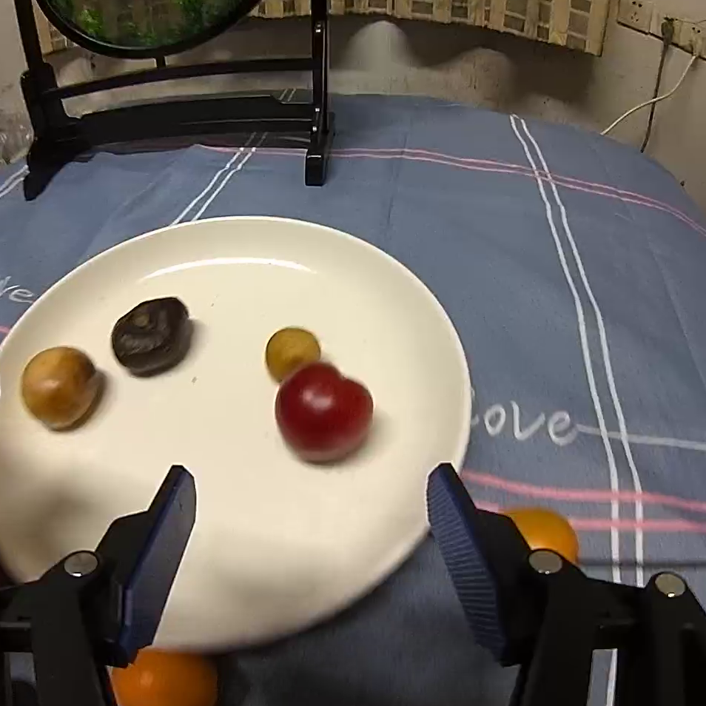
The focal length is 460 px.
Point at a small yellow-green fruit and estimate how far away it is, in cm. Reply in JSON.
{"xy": [291, 351], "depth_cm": 22.0}
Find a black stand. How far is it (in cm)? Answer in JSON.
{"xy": [175, 118], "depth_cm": 43.2}
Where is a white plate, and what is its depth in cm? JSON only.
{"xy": [232, 246], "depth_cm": 28.9}
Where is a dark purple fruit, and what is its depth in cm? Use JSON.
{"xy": [151, 336], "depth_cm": 23.0}
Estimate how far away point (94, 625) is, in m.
0.06
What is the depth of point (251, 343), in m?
0.25
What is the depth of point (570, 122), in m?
0.84
